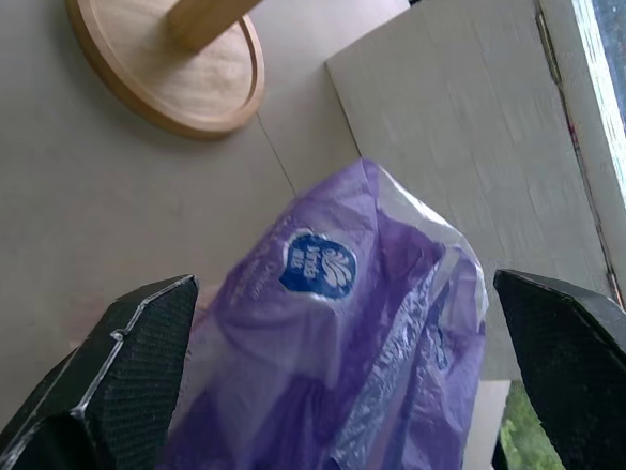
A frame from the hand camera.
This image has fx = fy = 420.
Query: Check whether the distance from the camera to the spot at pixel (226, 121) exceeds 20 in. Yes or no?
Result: No
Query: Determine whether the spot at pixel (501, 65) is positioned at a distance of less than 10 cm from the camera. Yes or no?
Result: No
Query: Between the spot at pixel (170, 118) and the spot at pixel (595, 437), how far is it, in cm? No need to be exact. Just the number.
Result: 23
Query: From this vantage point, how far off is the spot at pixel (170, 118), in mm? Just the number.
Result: 231
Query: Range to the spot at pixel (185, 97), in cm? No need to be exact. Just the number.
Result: 24
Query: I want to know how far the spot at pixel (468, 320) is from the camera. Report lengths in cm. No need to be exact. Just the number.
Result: 15
